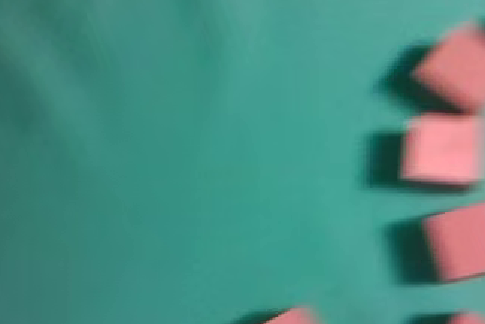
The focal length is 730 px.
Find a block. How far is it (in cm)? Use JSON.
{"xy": [472, 239], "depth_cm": 33.6}
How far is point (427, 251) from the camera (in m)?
0.361
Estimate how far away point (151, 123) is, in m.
0.413
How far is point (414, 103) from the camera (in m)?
0.376
